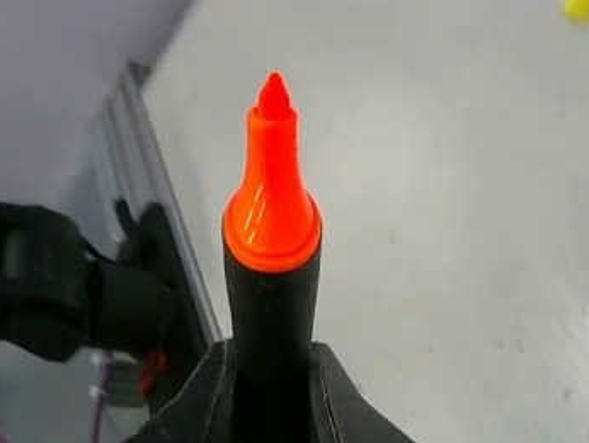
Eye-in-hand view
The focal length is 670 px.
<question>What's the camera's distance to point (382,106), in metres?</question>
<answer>Looks like 0.388 metres.</answer>
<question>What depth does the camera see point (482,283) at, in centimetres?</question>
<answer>The camera is 30.8 centimetres from point (482,283).</answer>
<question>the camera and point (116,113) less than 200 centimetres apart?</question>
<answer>yes</answer>
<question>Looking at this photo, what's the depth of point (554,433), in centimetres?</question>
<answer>It's about 26.5 centimetres away.</answer>
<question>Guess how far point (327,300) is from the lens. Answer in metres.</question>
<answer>I'd say 0.384 metres.</answer>
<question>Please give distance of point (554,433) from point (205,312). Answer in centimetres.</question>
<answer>I'd say 26.5 centimetres.</answer>
